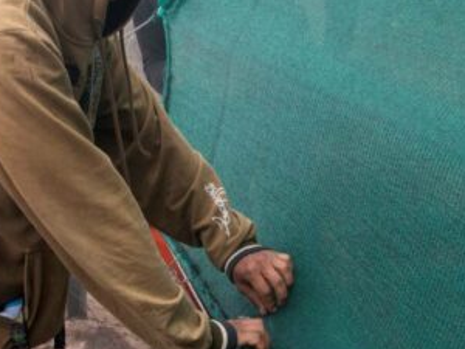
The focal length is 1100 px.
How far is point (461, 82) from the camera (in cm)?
174.0
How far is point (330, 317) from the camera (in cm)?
191.5
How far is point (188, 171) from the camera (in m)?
2.134
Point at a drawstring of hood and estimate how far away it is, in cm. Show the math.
Location: (130, 106)
Opposite edges: (120, 30), (129, 185)
Size in the image = √((129 - 120)² + (185 - 30)²) = 155 px
Real size ≈ 29.1 cm
Distance from the camera = focal length × real size / size in the image = 1100 × 29.1 / 155 = 206.5 cm
